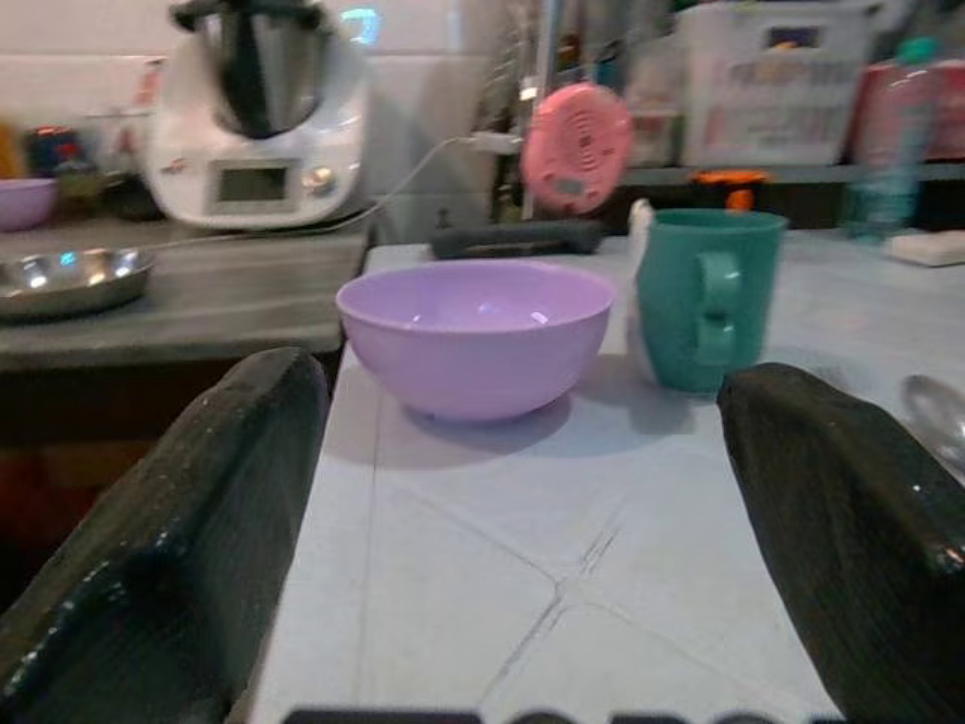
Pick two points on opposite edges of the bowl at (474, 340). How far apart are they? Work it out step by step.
Actual span ≈ 12.7 cm
Edge pixels: (349, 340), (602, 340)
Span in the image = 602 − 349 = 253 px
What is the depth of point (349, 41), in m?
0.918
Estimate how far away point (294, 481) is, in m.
0.086
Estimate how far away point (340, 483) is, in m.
0.281
